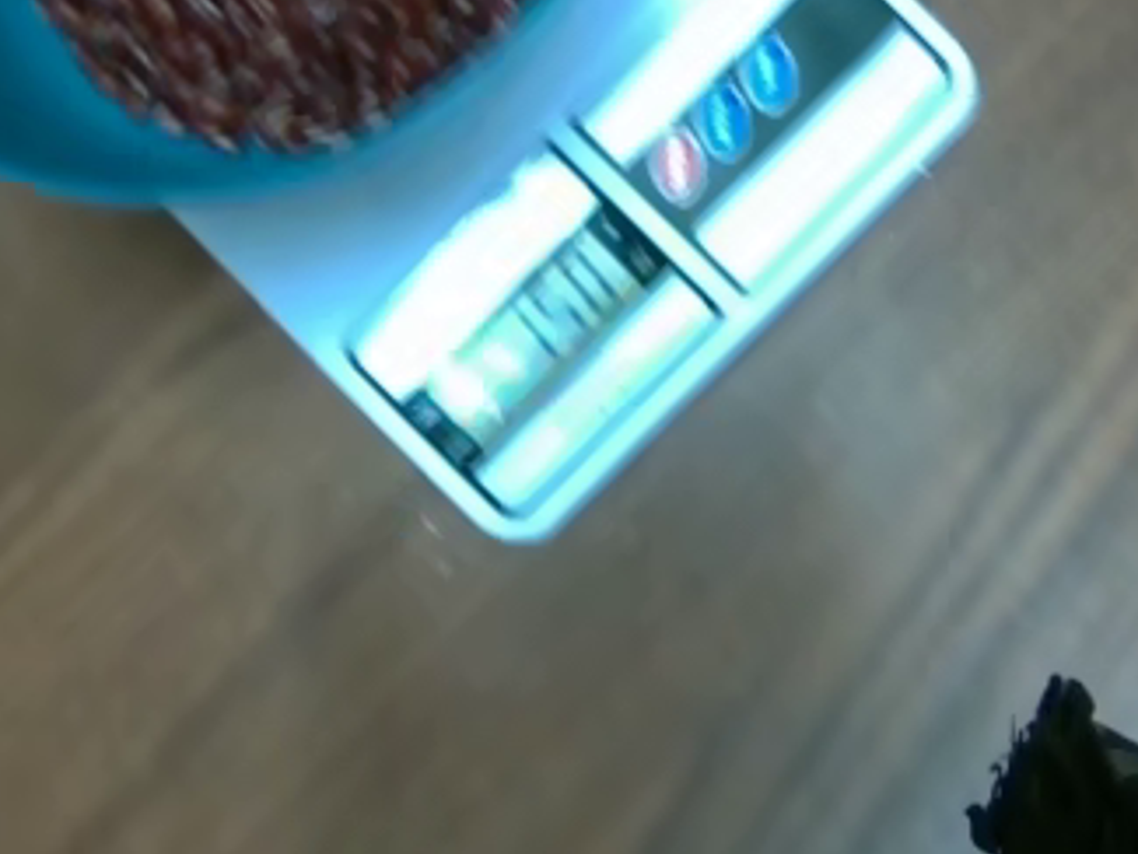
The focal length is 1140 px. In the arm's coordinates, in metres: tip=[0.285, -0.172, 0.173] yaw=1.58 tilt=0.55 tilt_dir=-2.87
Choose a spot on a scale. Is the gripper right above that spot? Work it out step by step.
Scale: at (712, 208)
Going straight down, the gripper lands at: (600, 564)
Offset right in the picture ≈ 0.026 m
Offset up in the picture ≈ 0.081 m
Picture right, in the arm's axes = (cos(yaw), sin(yaw)) = (cos(1.58), sin(1.58)) = (-0.009, 1.000)
Picture up, in the arm's axes = (-sin(yaw), cos(yaw)) = (-1.000, -0.009)
Move = offset right × picture right + offset up × picture up = 0.026 × (-0.009, 1.000) + 0.081 × (-1.000, -0.009) = (-0.081, 0.025) m
New position = tip + move = (0.285, -0.172) + (-0.081, 0.025) = (0.204, -0.147) m
Length of the move = √((-0.081)² + 0.025²) = 0.085 m
Lined up (within 0.02 m)? 0.085 ≥ 0.02, so no
